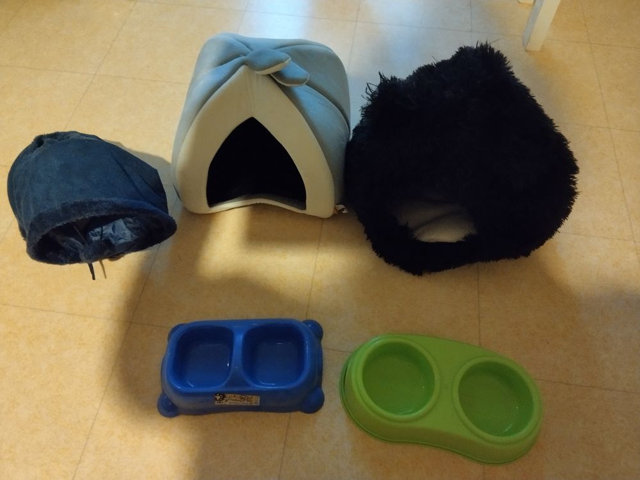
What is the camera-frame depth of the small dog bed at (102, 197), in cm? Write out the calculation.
Edge pixels: (8, 201), (167, 201)
True span across the view ≈ 30.5 cm
Span in the image = 167 - 8 = 159 px
Focal length ≈ 480 px
Distance = focal length * true span / span in the image = 480 * 30.5 / 159 = 92.1 cm
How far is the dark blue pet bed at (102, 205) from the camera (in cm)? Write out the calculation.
Edge pixels: (9, 204), (167, 204)
True span across the view ≈ 30.4 cm
Span in the image = 167 - 9 = 158 px
Distance = focal length * true span / span in the image = 480 * 30.4 / 158 = 92.4 cm
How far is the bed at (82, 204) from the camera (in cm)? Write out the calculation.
Edge pixels: (9, 204), (167, 204)
True span across the view ≈ 30.3 cm
Span in the image = 167 - 9 = 158 px
Distance = focal length * true span / span in the image = 480 * 30.3 / 158 = 92.1 cm
